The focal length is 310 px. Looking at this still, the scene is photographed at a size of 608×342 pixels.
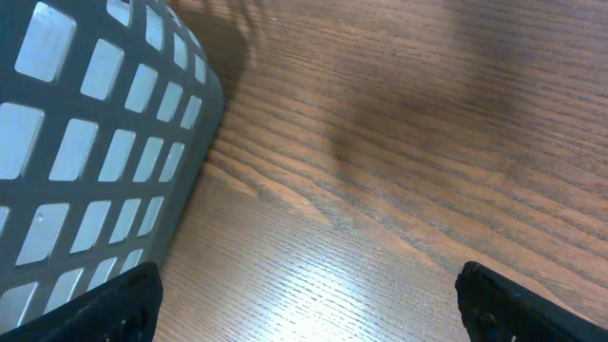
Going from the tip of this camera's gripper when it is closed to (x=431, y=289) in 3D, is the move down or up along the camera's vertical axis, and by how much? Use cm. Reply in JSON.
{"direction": "down", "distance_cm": 4.1}

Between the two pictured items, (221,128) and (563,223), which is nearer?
(563,223)

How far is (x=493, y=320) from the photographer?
7.3cm

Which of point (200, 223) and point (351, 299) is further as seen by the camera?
point (200, 223)

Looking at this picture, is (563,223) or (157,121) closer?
(157,121)

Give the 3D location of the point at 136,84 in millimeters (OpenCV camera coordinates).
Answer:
(-75, -39, 135)

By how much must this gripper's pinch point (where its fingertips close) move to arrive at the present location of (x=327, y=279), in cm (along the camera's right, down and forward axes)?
(1.6, 4.0, 11.5)

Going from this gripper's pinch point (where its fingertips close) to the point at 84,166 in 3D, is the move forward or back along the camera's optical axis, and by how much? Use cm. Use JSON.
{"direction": "forward", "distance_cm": 2.9}

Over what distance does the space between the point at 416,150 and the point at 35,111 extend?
7.59 inches

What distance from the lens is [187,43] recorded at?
0.563 ft

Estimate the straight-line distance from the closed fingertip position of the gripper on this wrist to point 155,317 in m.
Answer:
0.05

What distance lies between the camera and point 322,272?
0.21 m

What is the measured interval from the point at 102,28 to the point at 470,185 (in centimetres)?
20.7

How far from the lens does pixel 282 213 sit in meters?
0.22

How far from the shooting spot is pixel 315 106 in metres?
0.22

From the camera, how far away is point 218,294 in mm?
228

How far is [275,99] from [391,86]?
84 millimetres

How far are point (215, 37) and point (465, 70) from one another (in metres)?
0.19

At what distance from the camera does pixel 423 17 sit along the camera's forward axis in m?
0.21

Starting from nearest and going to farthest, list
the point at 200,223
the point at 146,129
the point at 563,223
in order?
the point at 146,129, the point at 563,223, the point at 200,223

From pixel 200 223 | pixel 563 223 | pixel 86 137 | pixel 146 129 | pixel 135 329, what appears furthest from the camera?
pixel 200 223

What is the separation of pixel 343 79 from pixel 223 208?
0.426 ft

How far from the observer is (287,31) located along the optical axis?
0.23m

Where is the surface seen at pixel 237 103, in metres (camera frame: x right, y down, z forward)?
(-0.052, -0.053, 0.238)

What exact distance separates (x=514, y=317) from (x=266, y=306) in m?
0.18

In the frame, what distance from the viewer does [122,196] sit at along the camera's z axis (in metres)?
0.15

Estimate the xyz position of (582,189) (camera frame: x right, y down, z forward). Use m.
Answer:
(0.164, 0.010, 0.181)
